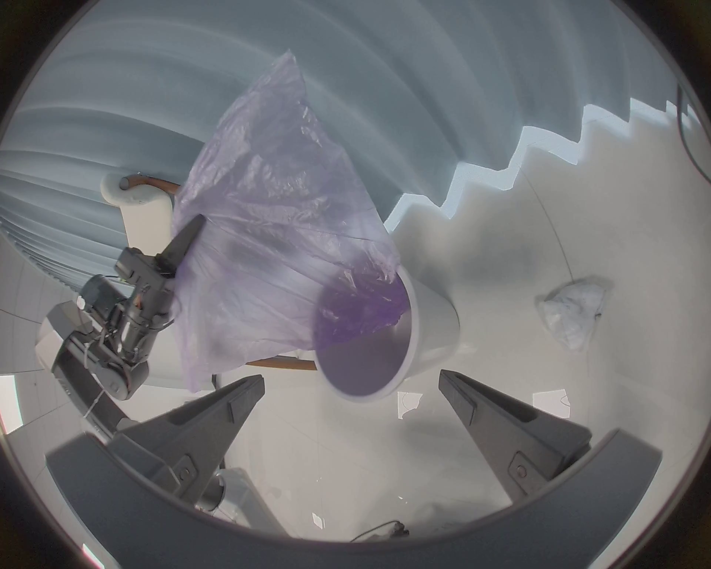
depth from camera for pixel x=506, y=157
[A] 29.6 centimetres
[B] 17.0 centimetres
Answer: A
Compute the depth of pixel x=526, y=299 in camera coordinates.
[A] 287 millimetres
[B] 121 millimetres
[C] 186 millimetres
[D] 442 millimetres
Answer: A
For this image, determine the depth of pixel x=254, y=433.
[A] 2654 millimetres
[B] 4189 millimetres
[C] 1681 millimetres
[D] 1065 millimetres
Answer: D
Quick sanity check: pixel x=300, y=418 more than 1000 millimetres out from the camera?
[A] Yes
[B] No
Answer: B
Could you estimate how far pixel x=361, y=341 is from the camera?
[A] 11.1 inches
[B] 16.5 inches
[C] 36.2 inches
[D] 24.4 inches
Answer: B
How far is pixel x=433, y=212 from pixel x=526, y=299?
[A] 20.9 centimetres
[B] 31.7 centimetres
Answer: B
